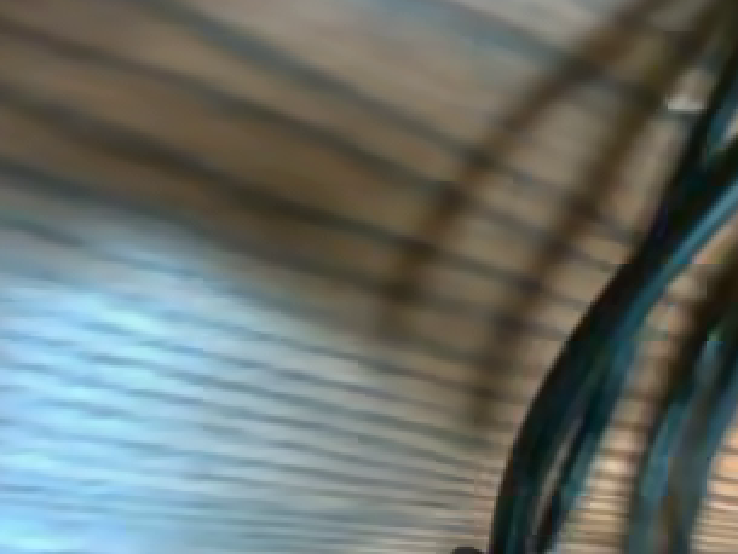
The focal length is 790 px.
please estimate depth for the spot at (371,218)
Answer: Its depth is about 80 millimeters.
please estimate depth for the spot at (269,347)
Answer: Its depth is about 88 millimeters.
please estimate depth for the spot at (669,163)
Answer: Its depth is about 81 millimeters.
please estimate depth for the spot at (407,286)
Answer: Its depth is about 86 millimeters.
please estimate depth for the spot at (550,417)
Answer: Its depth is about 94 millimeters.
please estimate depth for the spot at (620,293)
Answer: Its depth is about 88 millimeters.
